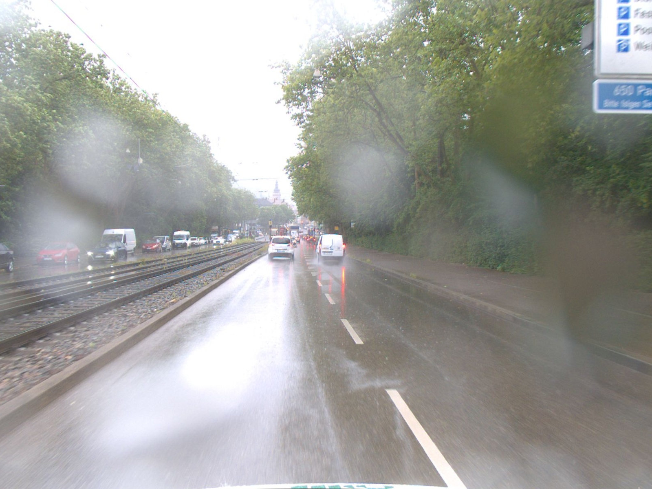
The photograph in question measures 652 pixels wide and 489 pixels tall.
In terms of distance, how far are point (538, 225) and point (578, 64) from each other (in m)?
13.5

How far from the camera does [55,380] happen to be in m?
6.31

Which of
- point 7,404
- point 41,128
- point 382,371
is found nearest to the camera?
point 7,404

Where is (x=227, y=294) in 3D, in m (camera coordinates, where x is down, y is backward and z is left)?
(1.27, -17.70, 2.64)

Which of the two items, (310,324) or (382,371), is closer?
(382,371)

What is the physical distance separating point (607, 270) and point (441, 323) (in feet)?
27.9

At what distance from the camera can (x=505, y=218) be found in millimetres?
27857

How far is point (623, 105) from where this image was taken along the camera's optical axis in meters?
10.8

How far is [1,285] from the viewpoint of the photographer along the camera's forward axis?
18.3m

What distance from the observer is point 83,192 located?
7169cm

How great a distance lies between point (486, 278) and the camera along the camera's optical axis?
21290mm

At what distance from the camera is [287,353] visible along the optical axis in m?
8.63

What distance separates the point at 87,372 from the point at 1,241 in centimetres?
4404

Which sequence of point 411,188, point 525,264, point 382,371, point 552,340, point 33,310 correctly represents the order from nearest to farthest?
point 382,371
point 552,340
point 33,310
point 525,264
point 411,188

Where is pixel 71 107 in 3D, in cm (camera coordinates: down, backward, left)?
(-907, -4535, 1777)

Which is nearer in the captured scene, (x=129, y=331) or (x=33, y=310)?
(x=129, y=331)

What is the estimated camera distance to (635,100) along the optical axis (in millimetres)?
10758

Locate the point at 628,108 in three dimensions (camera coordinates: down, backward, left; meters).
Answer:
(-2.10, -10.78, -4.91)

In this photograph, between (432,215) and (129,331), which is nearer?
(129,331)

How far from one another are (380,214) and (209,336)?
4884 cm

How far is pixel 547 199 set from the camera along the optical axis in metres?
24.1

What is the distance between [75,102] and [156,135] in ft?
92.2

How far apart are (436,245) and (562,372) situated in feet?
107
